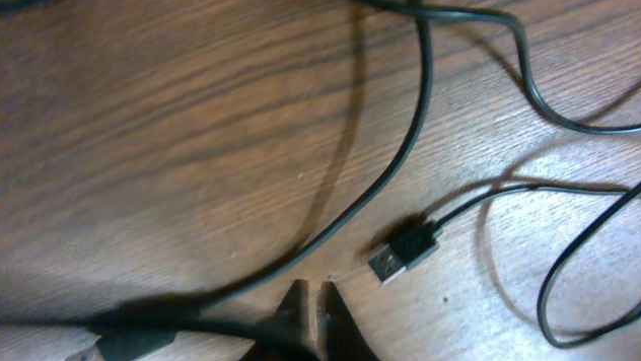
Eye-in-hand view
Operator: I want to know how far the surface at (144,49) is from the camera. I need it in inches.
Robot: 4.4 inches.
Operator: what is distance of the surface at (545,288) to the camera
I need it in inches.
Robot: 6.6 inches.
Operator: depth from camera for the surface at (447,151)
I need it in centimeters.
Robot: 14.0 centimeters.
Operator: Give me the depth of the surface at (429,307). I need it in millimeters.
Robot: 159 millimeters.
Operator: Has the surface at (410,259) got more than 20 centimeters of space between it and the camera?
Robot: No.
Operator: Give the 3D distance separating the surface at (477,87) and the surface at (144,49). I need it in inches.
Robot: 5.0 inches.
